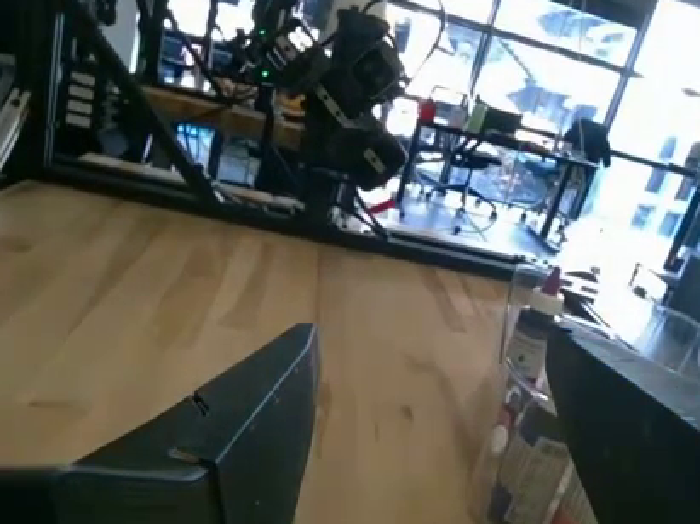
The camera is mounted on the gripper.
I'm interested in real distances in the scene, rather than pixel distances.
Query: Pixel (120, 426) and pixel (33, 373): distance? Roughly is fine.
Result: Close to 75 millimeters.
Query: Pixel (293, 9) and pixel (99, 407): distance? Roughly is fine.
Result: Close to 415 millimeters.
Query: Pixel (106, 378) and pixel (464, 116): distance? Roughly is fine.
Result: Close to 3757 millimeters.
